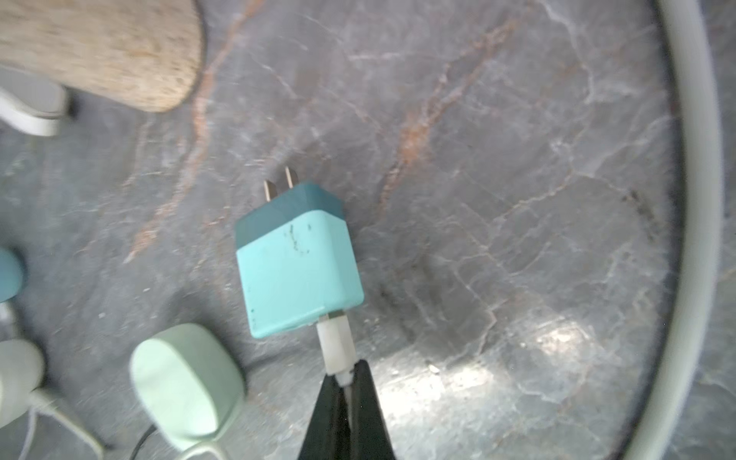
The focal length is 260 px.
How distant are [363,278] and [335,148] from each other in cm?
6.3

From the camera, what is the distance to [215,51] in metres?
0.154

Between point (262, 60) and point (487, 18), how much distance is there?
11.7 centimetres

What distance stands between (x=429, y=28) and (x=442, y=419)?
169mm

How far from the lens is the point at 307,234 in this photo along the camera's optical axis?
0.291ft

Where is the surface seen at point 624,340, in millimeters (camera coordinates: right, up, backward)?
(100, -41, -99)

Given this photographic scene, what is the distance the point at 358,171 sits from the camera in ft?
0.425

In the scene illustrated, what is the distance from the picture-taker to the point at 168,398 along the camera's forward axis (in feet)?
0.439

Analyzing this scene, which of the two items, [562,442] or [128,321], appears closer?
[562,442]

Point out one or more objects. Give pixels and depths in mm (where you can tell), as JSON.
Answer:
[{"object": "charger block", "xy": [297, 263], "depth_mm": 88}, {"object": "grey table", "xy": [518, 159], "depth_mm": 111}, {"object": "white USB plug", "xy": [337, 346]}]

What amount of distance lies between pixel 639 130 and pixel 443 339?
0.110 m

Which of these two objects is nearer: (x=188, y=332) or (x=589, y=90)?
(x=589, y=90)

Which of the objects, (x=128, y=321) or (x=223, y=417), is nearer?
(x=223, y=417)

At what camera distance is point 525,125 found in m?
0.110

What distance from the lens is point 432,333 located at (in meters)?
0.119

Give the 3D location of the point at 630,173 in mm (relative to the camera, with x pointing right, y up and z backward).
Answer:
(103, 19, -99)

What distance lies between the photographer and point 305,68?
0.453ft

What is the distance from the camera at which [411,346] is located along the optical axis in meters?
0.121
